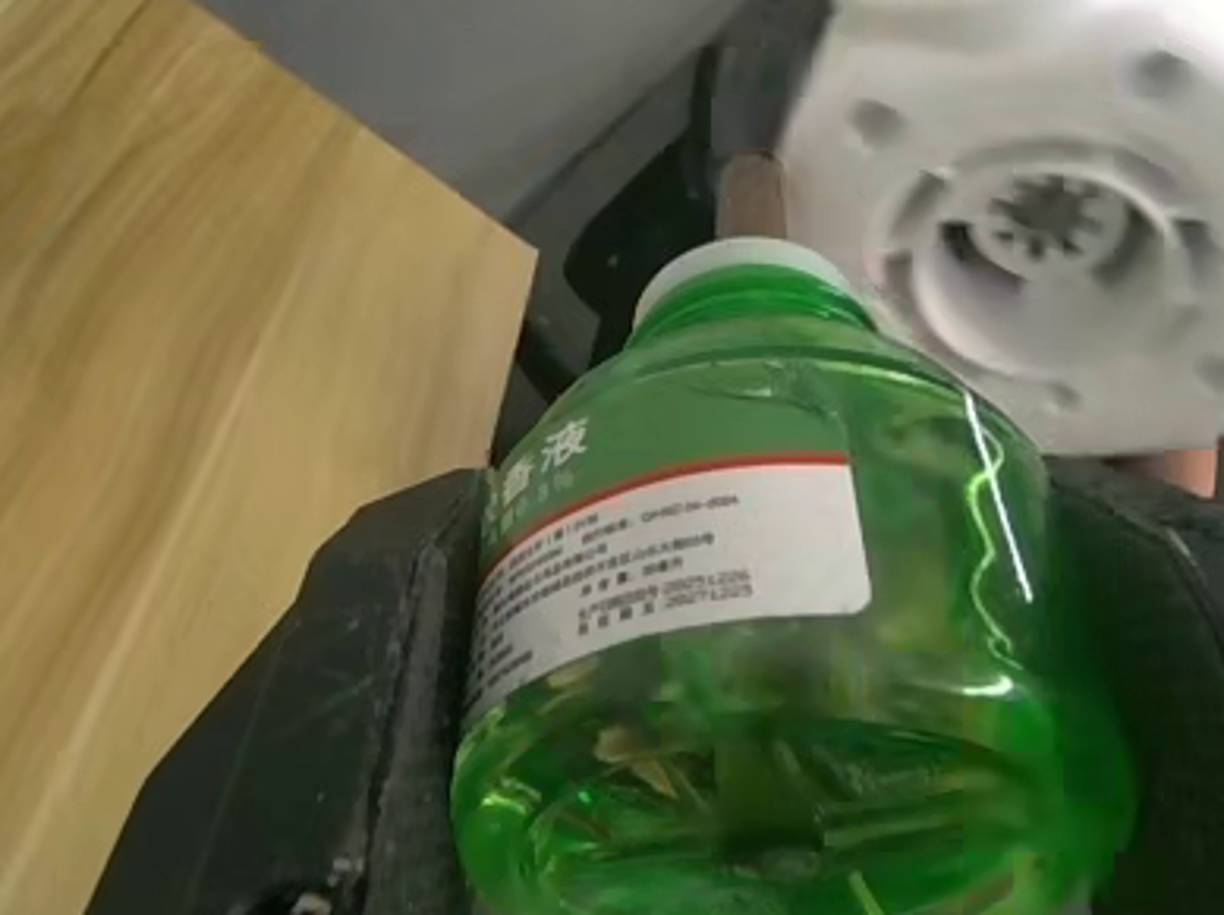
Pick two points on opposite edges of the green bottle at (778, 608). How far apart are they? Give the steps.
Physical size ≈ 3.6 cm
Edges: (479, 608), (1061, 608)
Size in the image = 1061 - 479 = 582 px
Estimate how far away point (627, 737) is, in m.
0.069
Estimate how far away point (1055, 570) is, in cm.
7.8
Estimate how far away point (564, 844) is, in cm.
7.6
